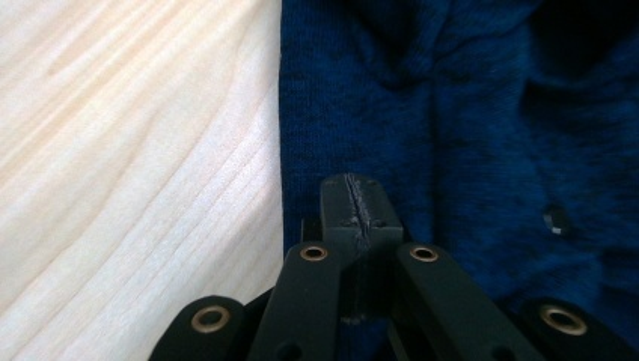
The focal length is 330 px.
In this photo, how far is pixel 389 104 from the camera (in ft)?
0.475

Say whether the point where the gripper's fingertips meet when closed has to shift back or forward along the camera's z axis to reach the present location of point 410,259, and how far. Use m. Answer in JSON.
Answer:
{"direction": "back", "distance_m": 0.042}

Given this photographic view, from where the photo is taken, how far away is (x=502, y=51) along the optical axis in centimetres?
14.5

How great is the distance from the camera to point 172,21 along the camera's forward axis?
0.152m

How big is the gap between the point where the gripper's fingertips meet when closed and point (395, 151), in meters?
0.036

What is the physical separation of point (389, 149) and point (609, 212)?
3.71 inches

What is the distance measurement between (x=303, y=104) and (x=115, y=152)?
7.8 centimetres

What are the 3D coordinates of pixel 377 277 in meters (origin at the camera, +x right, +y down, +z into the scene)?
(0.014, 0.024, 0.081)

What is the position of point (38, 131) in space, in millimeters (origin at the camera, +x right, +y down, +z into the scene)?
(-113, -20, 131)

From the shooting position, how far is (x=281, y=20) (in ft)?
0.505

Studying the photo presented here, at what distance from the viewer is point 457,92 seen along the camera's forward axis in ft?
0.477

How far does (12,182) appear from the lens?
0.124 metres

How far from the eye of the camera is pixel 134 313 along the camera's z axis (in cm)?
11.5

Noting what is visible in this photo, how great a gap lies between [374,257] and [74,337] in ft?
0.353

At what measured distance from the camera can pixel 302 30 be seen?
146 mm

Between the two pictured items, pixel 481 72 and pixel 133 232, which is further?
pixel 481 72

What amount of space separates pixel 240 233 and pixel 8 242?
82 millimetres

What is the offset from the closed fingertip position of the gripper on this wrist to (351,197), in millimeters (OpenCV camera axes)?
(-1, -3, -22)

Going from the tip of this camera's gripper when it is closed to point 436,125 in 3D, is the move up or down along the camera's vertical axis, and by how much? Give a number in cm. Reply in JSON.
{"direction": "up", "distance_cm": 3.2}

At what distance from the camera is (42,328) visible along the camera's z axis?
0.363 feet

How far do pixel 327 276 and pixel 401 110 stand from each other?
100mm

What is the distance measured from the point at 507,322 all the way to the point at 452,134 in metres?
0.099

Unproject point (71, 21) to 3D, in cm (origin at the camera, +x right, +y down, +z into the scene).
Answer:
(-11.3, -7.2, 14.7)
